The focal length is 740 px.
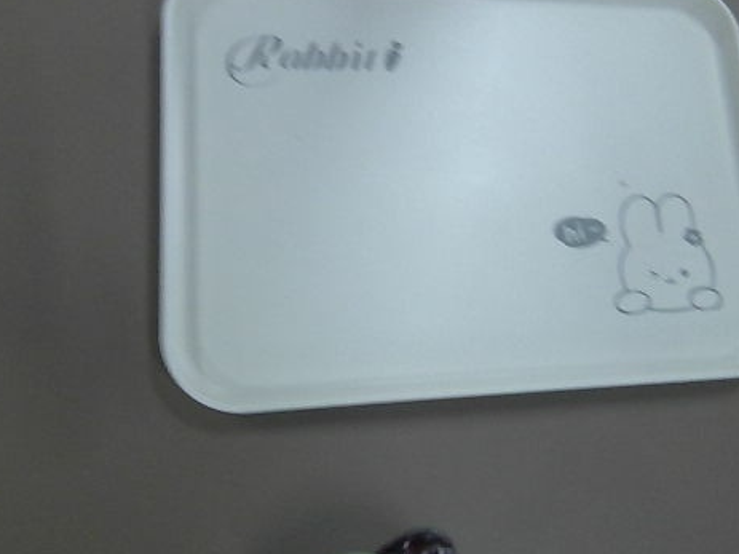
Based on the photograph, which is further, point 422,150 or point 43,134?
point 422,150

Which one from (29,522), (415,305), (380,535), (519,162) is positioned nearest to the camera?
(29,522)

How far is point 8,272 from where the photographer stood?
0.315 metres

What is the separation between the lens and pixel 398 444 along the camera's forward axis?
0.333m

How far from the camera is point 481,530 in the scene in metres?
0.332

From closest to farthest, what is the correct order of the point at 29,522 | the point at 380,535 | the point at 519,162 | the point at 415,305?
the point at 29,522 < the point at 380,535 < the point at 415,305 < the point at 519,162

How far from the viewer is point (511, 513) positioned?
337mm

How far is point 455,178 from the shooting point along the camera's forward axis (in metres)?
0.369

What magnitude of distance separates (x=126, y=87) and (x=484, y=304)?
19.6 cm

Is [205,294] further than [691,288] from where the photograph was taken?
No

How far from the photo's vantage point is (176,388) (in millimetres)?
319

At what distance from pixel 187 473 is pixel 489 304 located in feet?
0.519

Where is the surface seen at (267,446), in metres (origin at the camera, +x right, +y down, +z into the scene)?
(-0.044, 0.074, 0.321)

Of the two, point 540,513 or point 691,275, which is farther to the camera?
point 691,275

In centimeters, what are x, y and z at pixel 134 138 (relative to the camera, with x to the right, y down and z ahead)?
(-10.7, -6.4, 34.0)

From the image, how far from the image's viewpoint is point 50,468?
11.86 inches

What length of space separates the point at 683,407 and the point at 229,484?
8.75 inches

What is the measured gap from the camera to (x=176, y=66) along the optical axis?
34.8 cm

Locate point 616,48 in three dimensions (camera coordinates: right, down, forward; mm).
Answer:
(134, -124, 406)

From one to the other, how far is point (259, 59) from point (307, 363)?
0.149m

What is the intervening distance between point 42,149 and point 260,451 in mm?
165

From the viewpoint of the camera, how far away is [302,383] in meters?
0.329

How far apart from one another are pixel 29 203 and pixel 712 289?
1.094ft
